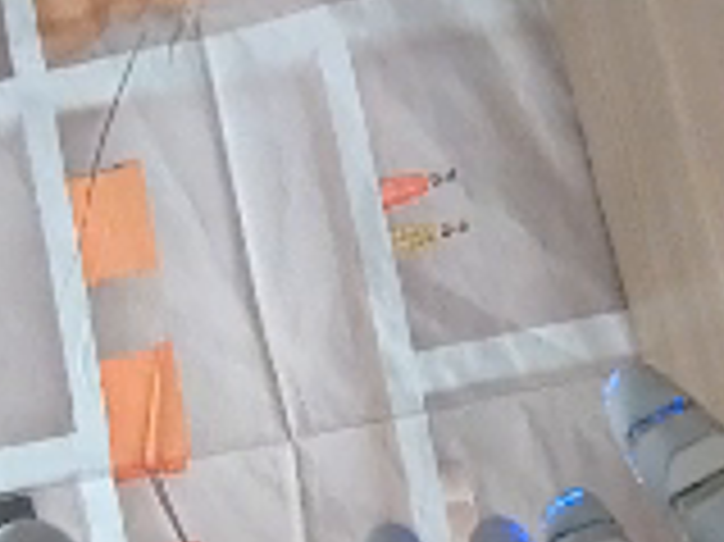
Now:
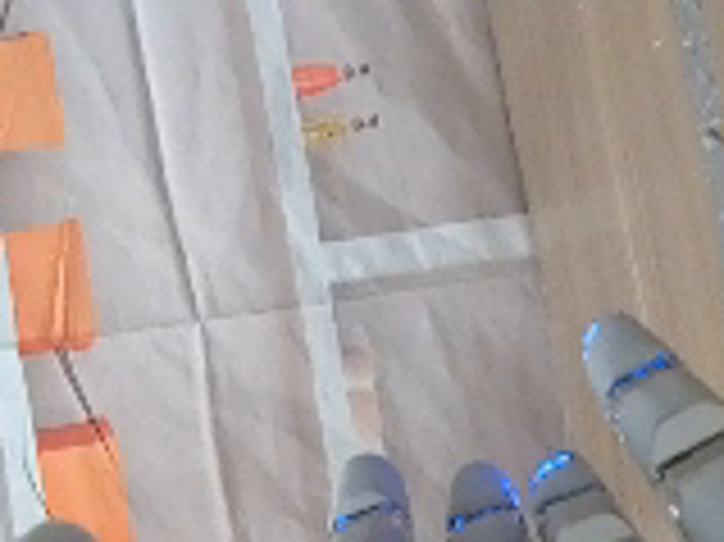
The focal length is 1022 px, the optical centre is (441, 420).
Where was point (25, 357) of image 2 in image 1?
[120, 484]
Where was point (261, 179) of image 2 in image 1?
[351, 292]
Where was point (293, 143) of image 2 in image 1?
[382, 254]
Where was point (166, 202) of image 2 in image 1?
[256, 321]
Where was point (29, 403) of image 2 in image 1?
[124, 530]
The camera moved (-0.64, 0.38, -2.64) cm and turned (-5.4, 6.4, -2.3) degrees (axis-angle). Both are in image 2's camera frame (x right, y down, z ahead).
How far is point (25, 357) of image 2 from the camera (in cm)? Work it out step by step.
Match in image 1: (120, 484)
Lens distortion: small
Corrected for the turn = (120, 484) rotated by (5.4, -6.4, 2.3) degrees = (-11, 372)
Disparity in x = -11 - 25 = -36 px
Pixels from centre = -11 - 441 = -452 px
Depth = (focal length * move right - pixels from centre * move ahead) / disparity = (1022 * (-0.64) - (-452) * (-2.64)) / (-36) = (-654.08 - 1193.28) / (-36) = -1847.36 / (-36) = 51.3 cm
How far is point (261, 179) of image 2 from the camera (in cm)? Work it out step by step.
Match in image 1: (351, 292)
Lens distortion: small, but non-square pixels can throw off triangulation
Estimated depth ≈ 52.8 cm
